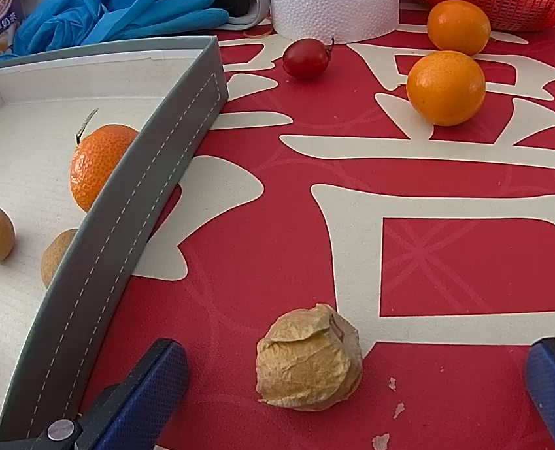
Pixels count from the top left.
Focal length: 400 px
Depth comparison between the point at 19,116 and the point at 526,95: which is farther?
Looks like the point at 19,116.
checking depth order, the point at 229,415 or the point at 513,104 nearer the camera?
I'd say the point at 229,415.
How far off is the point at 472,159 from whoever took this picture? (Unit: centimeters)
Around 15.0 cm.
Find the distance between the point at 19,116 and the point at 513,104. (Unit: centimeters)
It's about 30.4 cm.
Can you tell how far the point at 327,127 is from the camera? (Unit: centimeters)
17.4 cm or so.
